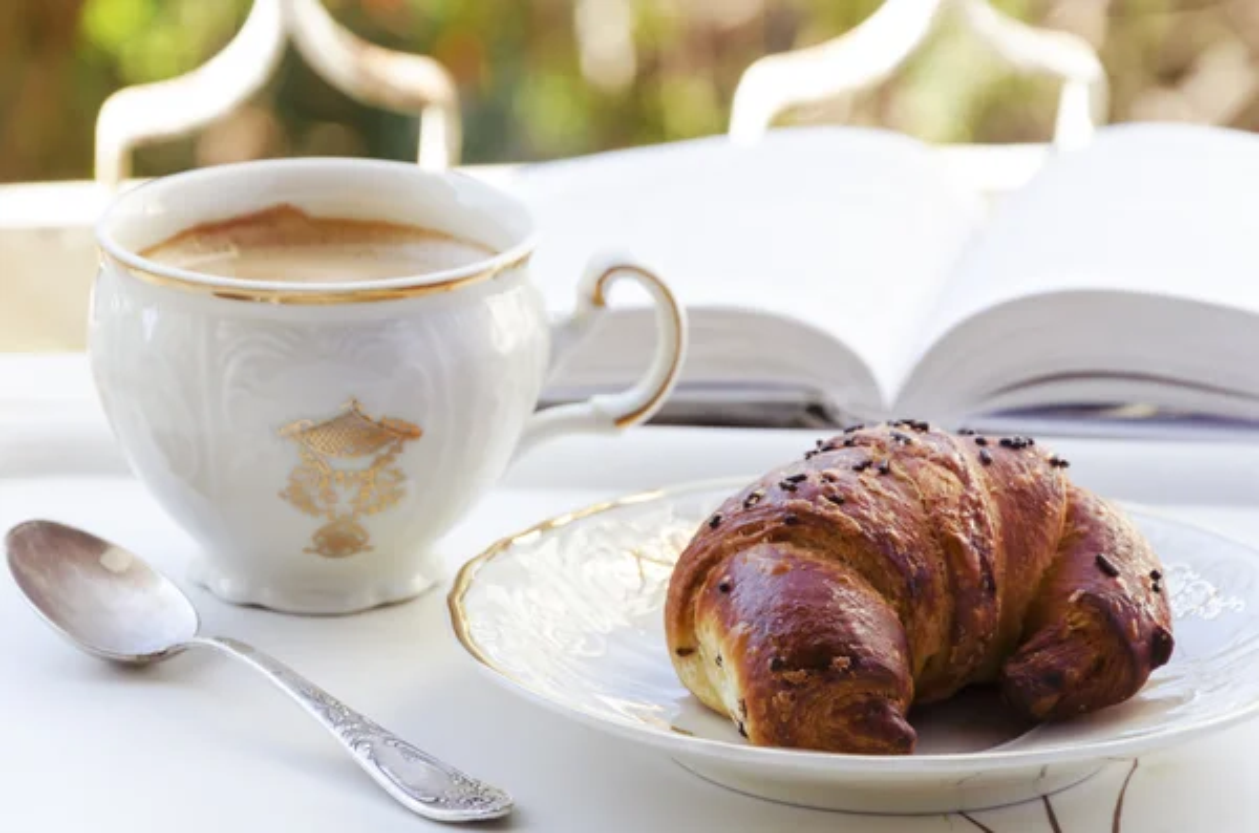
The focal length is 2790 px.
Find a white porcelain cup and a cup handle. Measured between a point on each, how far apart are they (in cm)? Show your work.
White porcelain cup: pixel (336, 378), depth ≈ 51.8 cm
Cup handle: pixel (649, 380), depth ≈ 57.3 cm
Offset in the image plane ≈ 5.8 cm
Depth offset = 57.3 - 51.8 = 5.5 cm
Distance = √(offset in the image plane² + depth offset²) = √(5.8² + 5.5²) = 8.0 cm
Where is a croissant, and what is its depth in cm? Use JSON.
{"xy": [913, 592], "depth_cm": 47.3}
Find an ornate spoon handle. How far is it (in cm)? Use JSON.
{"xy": [376, 745], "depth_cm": 47.6}
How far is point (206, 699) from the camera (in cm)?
50.6
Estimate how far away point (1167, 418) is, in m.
0.65
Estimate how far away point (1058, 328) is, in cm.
64.8
